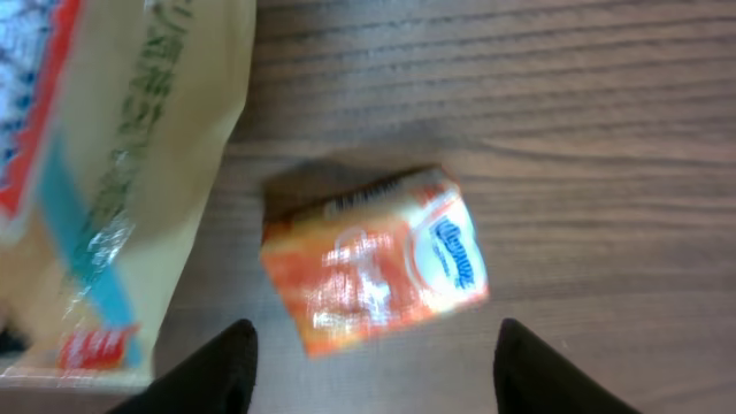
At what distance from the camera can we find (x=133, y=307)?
111mm

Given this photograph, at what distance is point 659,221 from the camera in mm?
178

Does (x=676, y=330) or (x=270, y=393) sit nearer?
(x=270, y=393)

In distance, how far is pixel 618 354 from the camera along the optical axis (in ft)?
0.711

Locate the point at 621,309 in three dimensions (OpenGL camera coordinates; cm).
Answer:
(13.7, -5.5, -20.1)

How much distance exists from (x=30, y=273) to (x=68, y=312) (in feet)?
0.051

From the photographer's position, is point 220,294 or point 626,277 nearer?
point 220,294

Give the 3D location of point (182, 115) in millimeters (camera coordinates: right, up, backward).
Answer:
(-46, 23, -92)

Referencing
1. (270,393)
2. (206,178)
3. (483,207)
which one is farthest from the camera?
(270,393)

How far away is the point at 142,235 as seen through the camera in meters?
0.100

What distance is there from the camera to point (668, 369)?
0.230m

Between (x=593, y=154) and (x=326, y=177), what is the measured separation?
11.3 cm

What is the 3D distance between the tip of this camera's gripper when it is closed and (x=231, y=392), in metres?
0.033

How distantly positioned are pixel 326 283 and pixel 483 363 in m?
0.120

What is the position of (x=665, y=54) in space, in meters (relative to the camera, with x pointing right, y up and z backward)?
(0.114, 0.059, -0.143)

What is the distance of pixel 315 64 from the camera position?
12.5cm

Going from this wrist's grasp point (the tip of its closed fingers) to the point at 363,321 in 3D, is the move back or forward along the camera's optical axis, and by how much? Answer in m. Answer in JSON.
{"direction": "forward", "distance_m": 0.041}

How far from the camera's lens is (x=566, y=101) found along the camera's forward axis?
145mm

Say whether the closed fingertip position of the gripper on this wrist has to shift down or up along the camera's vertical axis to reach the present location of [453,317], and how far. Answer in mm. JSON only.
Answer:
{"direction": "down", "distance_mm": 20}

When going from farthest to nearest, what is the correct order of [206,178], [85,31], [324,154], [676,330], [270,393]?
[676,330] → [270,393] → [324,154] → [206,178] → [85,31]

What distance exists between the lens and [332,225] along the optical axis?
0.126m

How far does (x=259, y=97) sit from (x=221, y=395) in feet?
0.301

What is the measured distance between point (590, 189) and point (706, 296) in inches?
4.55

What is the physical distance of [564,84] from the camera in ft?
0.464

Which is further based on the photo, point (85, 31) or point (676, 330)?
point (676, 330)

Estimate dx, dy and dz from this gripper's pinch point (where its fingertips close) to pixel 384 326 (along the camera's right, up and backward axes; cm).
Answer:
(0.7, -1.0, -4.3)
